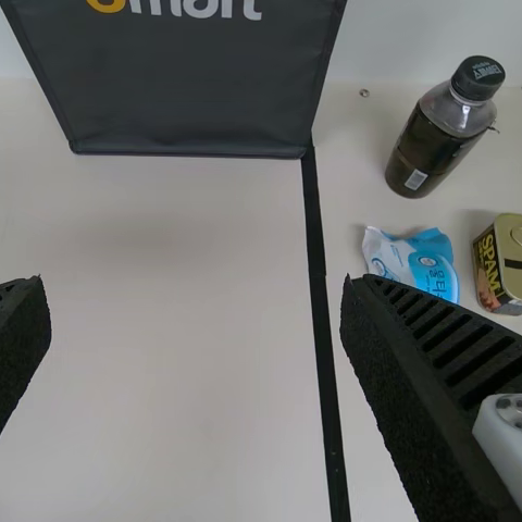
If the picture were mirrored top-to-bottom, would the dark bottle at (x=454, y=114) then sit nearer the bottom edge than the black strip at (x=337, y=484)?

yes

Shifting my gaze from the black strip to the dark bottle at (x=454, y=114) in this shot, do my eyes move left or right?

right

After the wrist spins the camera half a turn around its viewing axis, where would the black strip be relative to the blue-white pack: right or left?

right

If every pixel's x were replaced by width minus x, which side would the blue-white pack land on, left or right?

left

